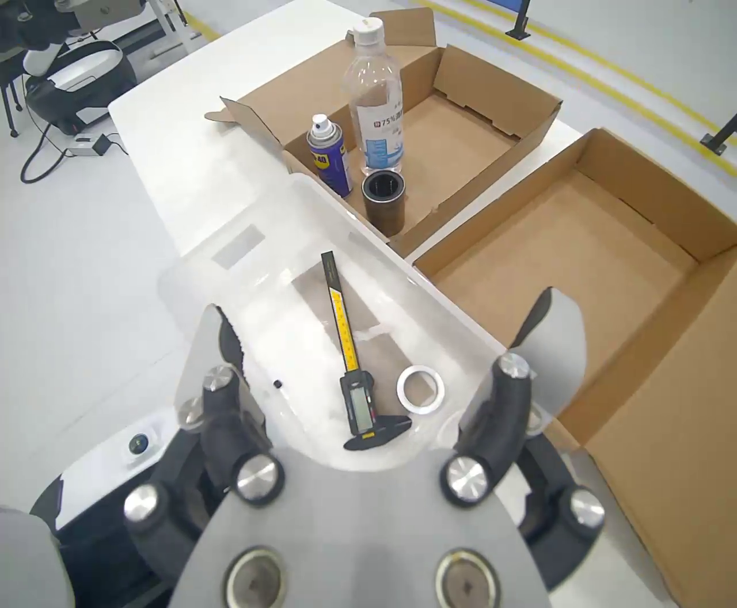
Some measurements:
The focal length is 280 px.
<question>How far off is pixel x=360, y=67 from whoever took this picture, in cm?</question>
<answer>28.2 cm</answer>
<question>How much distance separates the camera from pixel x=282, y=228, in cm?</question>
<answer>34.6 cm</answer>
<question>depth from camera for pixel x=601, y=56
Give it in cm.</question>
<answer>163.9 cm</answer>
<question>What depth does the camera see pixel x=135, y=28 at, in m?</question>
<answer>2.247 m</answer>
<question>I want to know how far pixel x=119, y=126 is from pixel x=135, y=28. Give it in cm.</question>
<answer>315.6 cm</answer>
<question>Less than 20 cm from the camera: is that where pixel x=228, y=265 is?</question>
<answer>no</answer>
